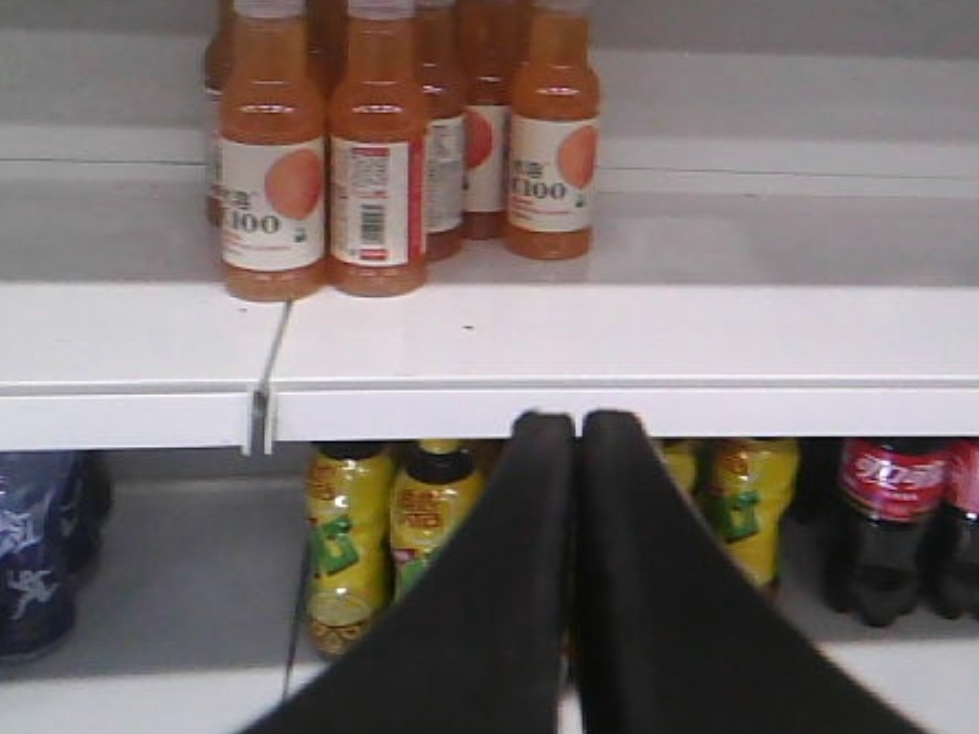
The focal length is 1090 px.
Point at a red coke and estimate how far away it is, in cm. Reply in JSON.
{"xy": [894, 479], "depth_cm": 83.3}
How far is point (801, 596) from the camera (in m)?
0.911
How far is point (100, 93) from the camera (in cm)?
86.2
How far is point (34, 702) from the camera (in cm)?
75.7
